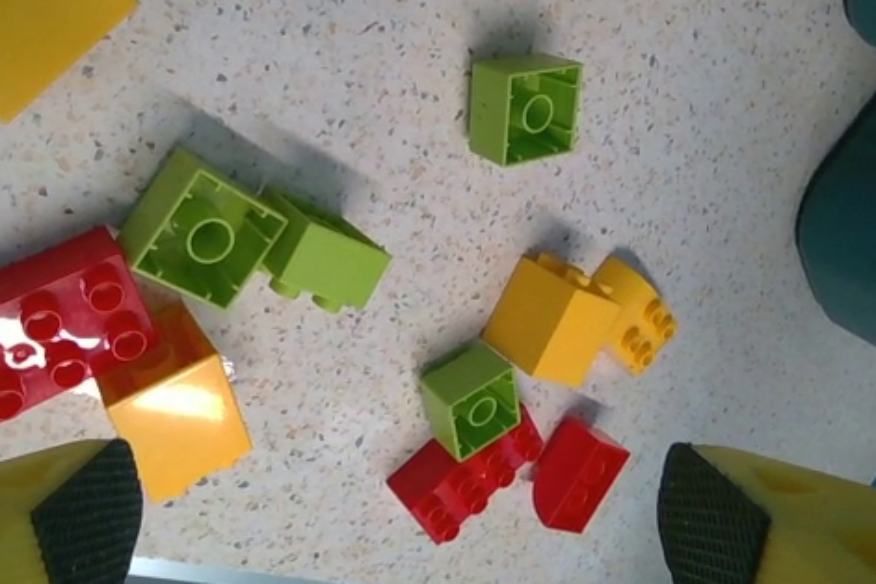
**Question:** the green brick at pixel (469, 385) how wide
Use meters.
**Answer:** 0.037 meters.

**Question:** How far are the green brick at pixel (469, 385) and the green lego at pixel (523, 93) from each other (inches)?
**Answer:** 4.4 inches.

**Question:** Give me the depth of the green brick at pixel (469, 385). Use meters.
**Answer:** 0.272 meters.

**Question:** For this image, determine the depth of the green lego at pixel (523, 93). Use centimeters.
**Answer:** 23.7 centimeters.

